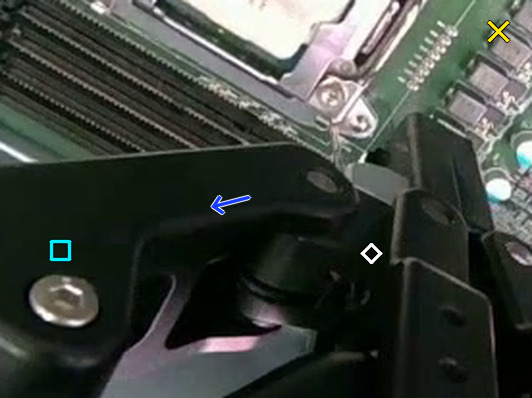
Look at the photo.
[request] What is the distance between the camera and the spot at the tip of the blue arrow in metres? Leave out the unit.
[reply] 0.099
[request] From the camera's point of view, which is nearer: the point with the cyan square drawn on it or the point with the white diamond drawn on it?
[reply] point with the cyan square drawn on it
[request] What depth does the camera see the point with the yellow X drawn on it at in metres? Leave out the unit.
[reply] 0.207
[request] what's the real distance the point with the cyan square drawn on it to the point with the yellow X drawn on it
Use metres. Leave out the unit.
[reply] 0.160
